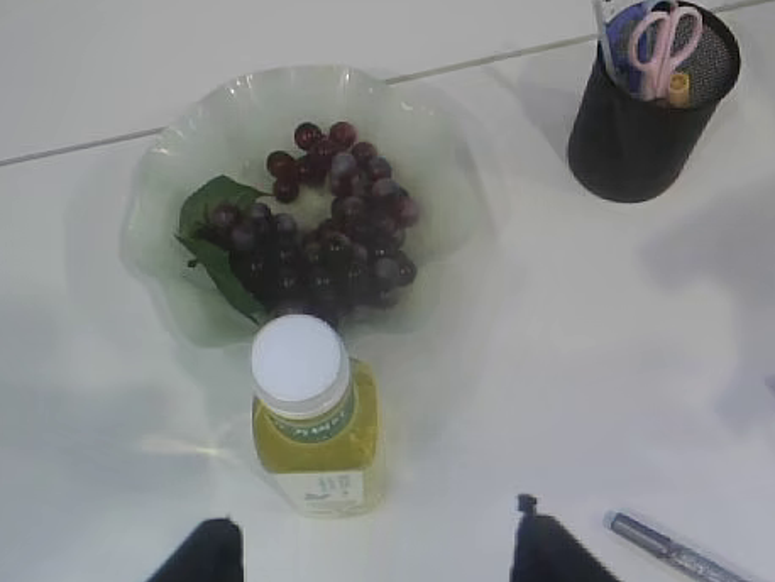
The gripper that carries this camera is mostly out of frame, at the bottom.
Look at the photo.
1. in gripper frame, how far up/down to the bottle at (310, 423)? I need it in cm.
Down 7.9 cm
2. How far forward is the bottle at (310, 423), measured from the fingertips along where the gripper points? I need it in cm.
21.7 cm
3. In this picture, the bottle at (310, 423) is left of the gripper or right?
Left
